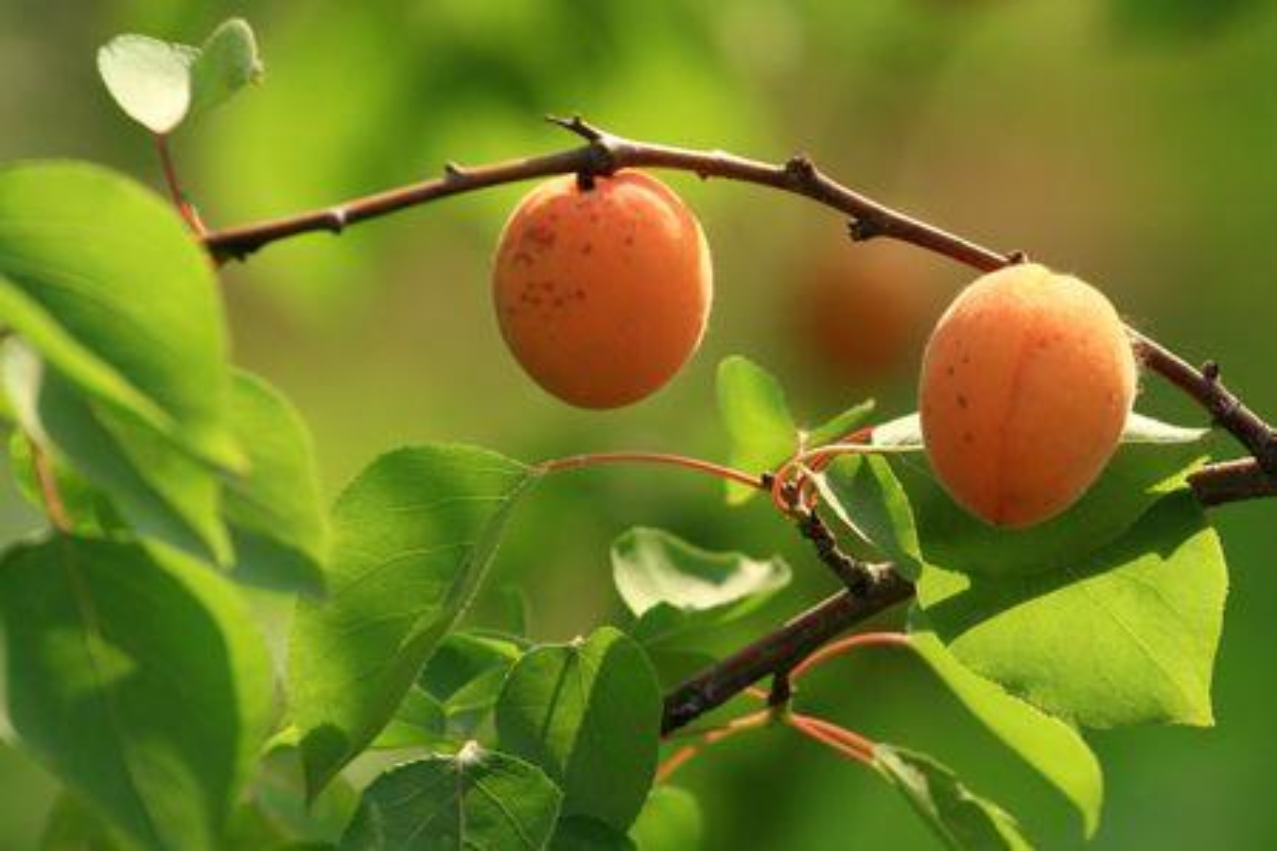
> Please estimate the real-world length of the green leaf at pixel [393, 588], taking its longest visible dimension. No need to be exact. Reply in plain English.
I'd guess 7 centimetres.
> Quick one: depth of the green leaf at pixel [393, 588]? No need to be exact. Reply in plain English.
Maybe 64 centimetres.
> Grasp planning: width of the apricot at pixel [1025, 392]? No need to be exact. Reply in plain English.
Somewhere near 3 centimetres.
